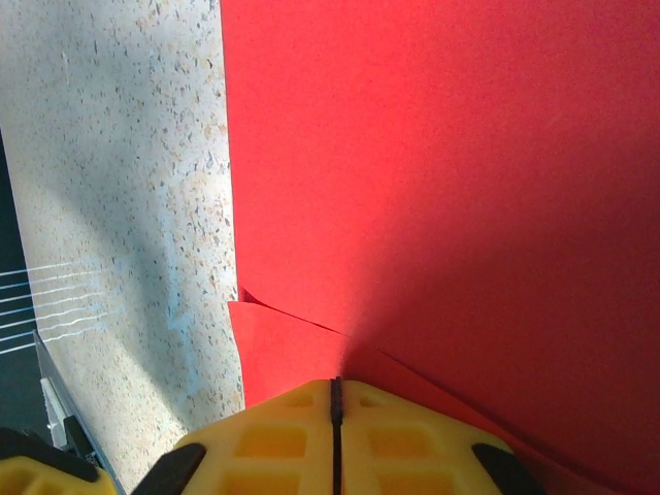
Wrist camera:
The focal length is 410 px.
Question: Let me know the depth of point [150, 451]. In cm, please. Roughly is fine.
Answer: Maybe 23 centimeters.

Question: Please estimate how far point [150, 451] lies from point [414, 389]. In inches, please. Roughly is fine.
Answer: I'd say 8 inches.

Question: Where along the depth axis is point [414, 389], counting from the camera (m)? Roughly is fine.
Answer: Looks like 0.08 meters.

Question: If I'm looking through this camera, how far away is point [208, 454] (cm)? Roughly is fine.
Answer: Estimated at 6 centimeters.

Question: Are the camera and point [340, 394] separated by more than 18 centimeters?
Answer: no

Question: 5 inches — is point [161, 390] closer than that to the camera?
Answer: no

